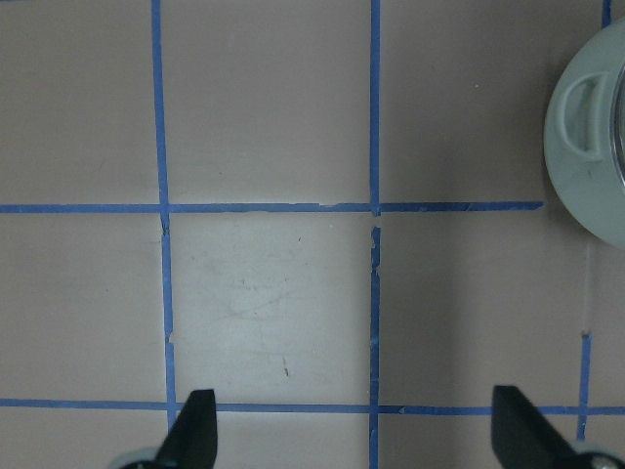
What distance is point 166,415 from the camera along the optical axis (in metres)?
0.536

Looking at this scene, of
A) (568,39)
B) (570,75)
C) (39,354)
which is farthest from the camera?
(39,354)

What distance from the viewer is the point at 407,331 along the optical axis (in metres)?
0.515

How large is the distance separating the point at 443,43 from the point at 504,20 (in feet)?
0.213

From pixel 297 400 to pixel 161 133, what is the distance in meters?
0.337

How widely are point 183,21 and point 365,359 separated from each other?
41.7 cm

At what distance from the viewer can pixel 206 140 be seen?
0.494 m

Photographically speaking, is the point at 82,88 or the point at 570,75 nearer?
the point at 570,75

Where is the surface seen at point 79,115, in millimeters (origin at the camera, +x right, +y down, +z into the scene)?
(-262, -129, 495)

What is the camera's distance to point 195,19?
1.562 ft

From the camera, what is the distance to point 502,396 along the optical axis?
14.5 cm

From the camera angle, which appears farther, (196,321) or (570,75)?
(196,321)

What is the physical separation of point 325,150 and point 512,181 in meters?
0.202

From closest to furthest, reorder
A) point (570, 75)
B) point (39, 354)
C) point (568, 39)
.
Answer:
1. point (570, 75)
2. point (568, 39)
3. point (39, 354)

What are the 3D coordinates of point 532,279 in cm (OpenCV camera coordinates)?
(23.3, 5.0, 50.3)

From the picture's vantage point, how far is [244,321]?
1.705ft

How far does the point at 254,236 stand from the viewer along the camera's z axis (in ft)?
1.663

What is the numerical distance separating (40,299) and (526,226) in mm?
553

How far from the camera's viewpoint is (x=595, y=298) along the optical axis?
19.81 inches

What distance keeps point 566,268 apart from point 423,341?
0.578 ft

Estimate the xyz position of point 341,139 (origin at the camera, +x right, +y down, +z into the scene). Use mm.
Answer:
(22, -102, 489)

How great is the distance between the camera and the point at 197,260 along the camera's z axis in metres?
0.513
